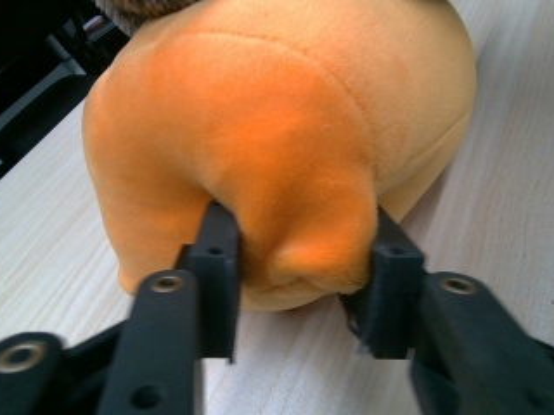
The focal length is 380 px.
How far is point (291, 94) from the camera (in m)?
0.086
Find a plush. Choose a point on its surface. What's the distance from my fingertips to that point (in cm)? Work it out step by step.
Where the fingertips would meet: at (290, 232), depth ≈ 11.4 cm
Plush: at (279, 108), depth ≈ 8.6 cm
Forward = object depth − fingertip depth = 8.6 − 11.4 = -2.8 cm
Right of the fingertips ≈ -0.5 cm
Down from the fingertips ≈ -3.0 cm
Distance = √(forward² + right² + down²) = √((-2.8)² + (-0.5)² + (-3.0)²) = 4.1 cm
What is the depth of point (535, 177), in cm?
13.0
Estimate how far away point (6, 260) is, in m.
0.260
